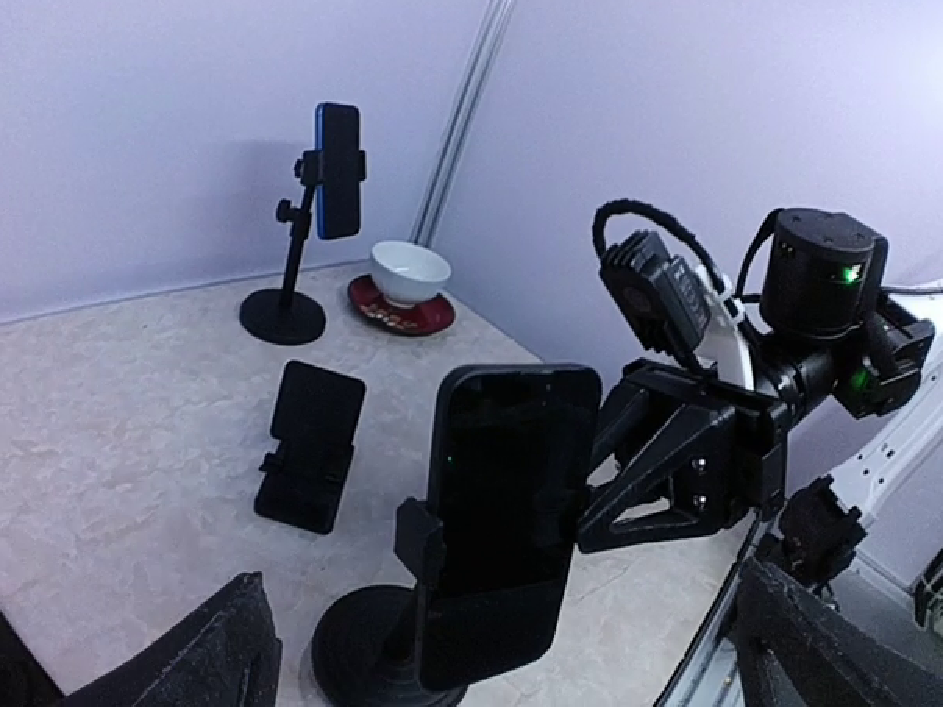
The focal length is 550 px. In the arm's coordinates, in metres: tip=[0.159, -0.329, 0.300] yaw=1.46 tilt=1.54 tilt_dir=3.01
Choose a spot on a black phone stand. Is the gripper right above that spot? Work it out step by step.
Black phone stand: at (366, 632)
Spot straight below the gripper: below the image
Error right in the image ≈ -0.003 m
Error up in the image ≈ 0.137 m
Image right, in the arm's axes = (cos(yaw), sin(yaw)) = (cos(1.46), sin(1.46)) = (0.111, 0.994)
Image up, in the arm's axes = (-sin(yaw), cos(yaw)) = (-0.994, 0.111)
Move = error right × image right + error up × image up = -0.003 × (0.111, 0.994) + 0.137 × (-0.994, 0.111) = (-0.137, 0.012) m
Target = tip + move = (0.159, -0.329) + (-0.137, 0.012) = (0.022, -0.317) m
Length of the move = √((-0.137)² + 0.012²) = 0.138 m
Lined up (within 0.02 m)? 0.138 ≥ 0.02, so no
